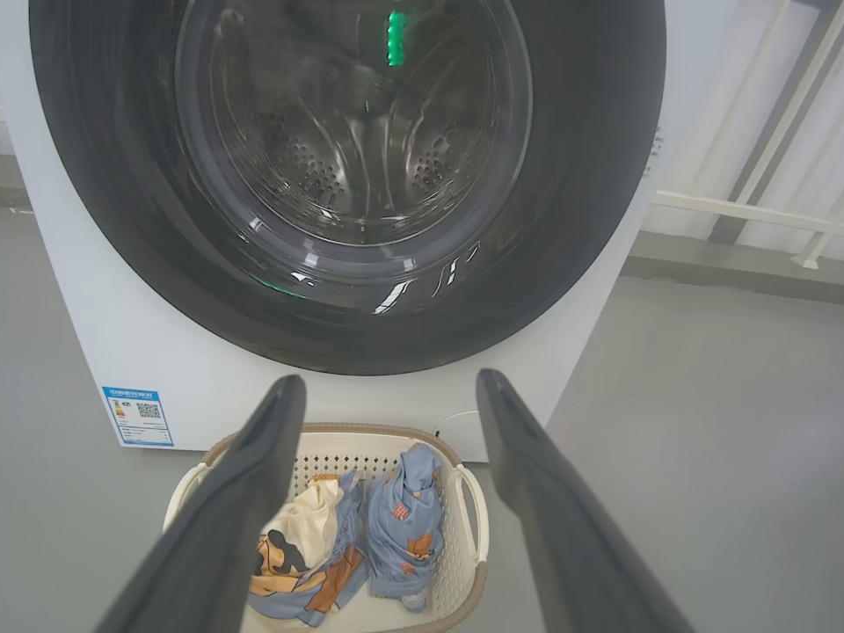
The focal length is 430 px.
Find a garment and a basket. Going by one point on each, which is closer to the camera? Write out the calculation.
Garment: pixel (401, 511), depth ≈ 44.6 cm
Basket: pixel (338, 447), depth ≈ 51.9 cm
Compare the depths: 44.6 < 51.9
Closer to the camera: garment
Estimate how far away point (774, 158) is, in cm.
120.5
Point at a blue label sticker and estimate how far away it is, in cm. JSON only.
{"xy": [135, 407], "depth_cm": 52.8}
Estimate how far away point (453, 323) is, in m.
0.438
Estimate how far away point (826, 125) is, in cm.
112.3
